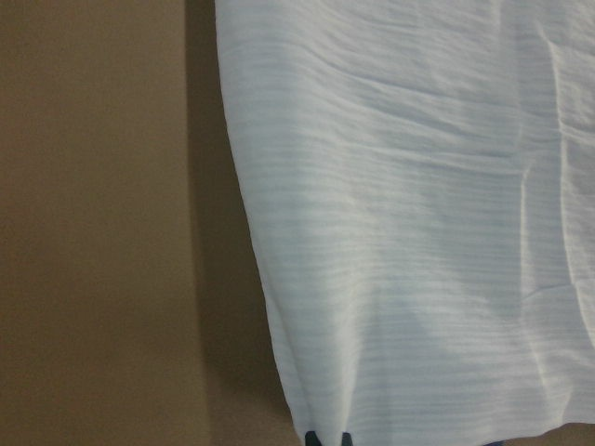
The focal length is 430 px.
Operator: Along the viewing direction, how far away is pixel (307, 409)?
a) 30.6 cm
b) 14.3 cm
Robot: b
